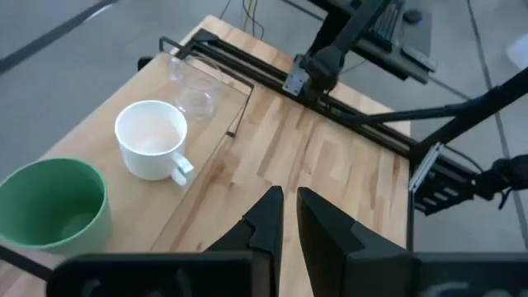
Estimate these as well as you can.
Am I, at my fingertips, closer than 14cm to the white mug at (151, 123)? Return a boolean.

False

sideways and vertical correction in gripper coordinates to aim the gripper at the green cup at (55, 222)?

Left by 25.5cm, down by 12.6cm

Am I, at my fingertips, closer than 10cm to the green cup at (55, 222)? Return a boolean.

False

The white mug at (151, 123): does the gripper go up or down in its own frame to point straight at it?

Down

